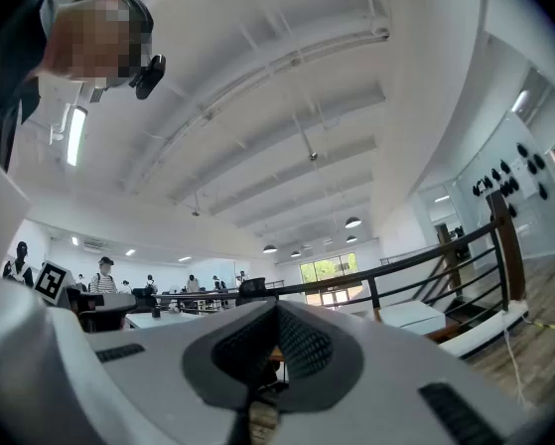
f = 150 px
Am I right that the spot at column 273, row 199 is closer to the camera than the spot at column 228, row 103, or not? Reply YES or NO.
NO
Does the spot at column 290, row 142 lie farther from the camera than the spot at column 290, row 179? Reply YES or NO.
NO
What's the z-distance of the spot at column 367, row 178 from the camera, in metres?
about 4.62 m
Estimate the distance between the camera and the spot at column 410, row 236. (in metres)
about 3.44 m
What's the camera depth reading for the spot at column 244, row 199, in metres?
about 4.67 m
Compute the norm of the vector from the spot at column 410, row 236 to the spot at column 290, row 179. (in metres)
about 3.84 m
